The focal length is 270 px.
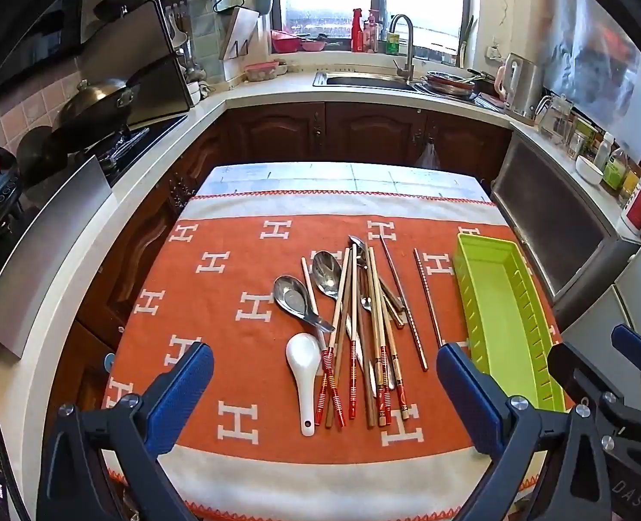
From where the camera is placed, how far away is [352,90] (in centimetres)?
76.0

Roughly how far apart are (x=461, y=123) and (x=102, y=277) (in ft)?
3.714

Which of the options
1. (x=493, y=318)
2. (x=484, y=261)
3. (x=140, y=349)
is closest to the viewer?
(x=140, y=349)

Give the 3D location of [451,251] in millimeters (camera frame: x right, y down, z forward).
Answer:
(216, -16, 400)

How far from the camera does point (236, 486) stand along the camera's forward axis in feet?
0.611

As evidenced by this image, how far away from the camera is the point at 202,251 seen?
0.403 m

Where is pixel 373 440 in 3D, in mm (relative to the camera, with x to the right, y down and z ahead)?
(54, 184, 223)

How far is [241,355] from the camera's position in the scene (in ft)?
0.950

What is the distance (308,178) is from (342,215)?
0.480 ft

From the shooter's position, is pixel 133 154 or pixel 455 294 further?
pixel 133 154

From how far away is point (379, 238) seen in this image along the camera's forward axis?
1.374 feet

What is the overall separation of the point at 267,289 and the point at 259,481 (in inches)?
9.56

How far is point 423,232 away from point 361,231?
110 millimetres

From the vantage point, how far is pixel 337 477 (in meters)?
0.197

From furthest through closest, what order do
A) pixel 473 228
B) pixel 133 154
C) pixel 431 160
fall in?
1. pixel 431 160
2. pixel 133 154
3. pixel 473 228

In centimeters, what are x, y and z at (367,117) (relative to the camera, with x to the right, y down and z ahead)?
(16.1, -50.0, 82.3)

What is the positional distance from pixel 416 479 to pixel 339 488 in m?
0.080

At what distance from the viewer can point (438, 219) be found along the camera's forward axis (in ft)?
1.489

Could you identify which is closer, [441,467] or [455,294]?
[441,467]

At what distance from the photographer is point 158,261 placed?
38.9cm

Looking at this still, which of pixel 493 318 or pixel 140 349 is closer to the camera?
pixel 140 349

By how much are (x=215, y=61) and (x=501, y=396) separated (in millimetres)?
1192

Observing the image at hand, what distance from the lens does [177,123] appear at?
0.606 meters
